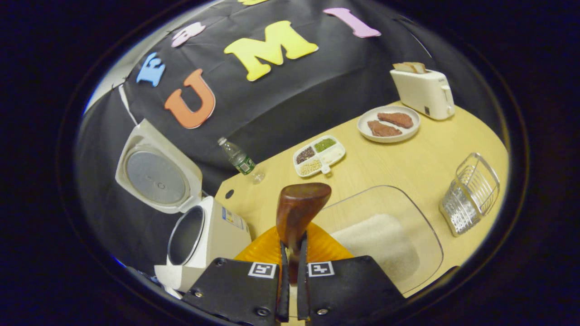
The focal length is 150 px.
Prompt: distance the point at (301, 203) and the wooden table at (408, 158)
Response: approx. 0.328 m

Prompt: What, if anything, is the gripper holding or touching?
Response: The gripper is holding a brown wooden object that looks like the handle of a utensil.

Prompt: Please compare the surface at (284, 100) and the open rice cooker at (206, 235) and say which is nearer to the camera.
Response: the open rice cooker at (206, 235)

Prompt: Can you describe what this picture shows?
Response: A fisheye view from a gripper shows a light wooden table with an open white cooker, a bottle, a divided dish of food, a plate of meat, a toaster with bread and a metal wire basket, in front of a black backdrop with colourful letters.

